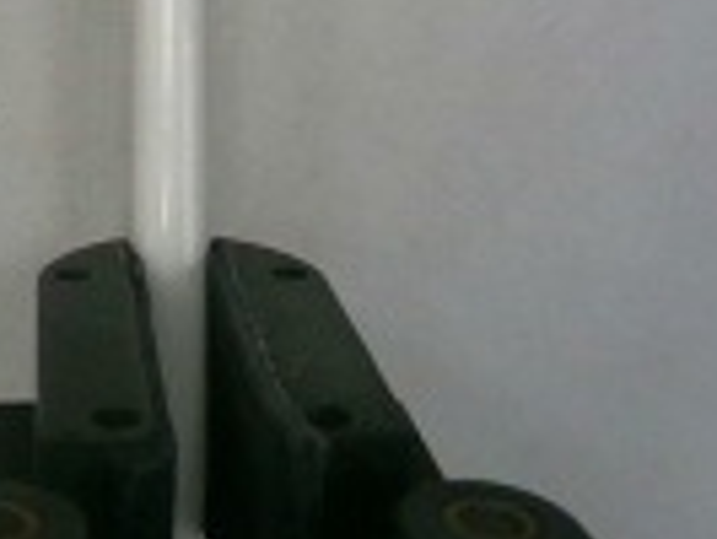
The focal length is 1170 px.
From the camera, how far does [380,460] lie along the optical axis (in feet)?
0.248

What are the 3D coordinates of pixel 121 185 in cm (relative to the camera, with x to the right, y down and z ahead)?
(-2.2, -0.8, 10.8)

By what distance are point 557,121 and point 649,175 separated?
0.011 meters

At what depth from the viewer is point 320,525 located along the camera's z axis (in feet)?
0.244

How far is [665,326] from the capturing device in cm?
12.9

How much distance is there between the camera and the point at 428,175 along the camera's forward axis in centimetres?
12.2

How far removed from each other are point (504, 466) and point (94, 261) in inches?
1.98

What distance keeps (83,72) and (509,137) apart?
0.143 ft

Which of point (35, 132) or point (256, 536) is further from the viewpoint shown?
point (35, 132)

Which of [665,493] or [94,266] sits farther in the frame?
[665,493]

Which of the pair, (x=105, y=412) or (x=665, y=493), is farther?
(x=665, y=493)

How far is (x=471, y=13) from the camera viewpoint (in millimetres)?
124

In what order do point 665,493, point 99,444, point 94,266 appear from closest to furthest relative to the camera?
point 99,444
point 94,266
point 665,493

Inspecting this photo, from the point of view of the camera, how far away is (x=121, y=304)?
8.5cm

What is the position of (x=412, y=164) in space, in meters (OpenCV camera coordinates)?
(0.005, -0.011, 0.122)

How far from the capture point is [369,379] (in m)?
0.081

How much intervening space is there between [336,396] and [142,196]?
0.114 feet

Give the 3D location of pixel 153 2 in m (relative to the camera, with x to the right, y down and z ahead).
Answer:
(-0.020, -0.026, 0.112)

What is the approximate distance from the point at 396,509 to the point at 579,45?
6.8 cm

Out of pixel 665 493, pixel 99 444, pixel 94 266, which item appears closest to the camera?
pixel 99 444

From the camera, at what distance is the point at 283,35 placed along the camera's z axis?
0.387ft

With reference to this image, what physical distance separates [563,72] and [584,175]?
11 mm

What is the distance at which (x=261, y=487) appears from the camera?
0.256ft
